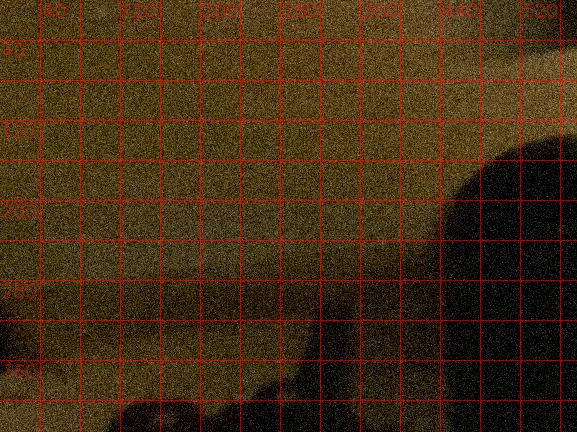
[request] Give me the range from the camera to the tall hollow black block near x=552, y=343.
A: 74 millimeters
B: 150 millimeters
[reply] B
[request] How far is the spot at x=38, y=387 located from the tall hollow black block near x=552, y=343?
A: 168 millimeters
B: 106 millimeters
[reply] A
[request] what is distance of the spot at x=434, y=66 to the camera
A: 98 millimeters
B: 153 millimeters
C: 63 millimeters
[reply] B
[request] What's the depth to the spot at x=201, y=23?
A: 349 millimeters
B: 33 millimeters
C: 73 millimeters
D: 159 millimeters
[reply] D
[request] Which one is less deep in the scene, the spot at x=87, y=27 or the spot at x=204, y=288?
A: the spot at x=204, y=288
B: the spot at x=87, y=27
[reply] B
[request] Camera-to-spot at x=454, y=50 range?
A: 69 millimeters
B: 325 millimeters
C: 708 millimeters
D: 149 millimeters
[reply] D
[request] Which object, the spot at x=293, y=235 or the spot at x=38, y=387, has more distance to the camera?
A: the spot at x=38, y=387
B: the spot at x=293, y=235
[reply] A
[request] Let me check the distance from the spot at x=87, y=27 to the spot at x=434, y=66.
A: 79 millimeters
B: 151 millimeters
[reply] A
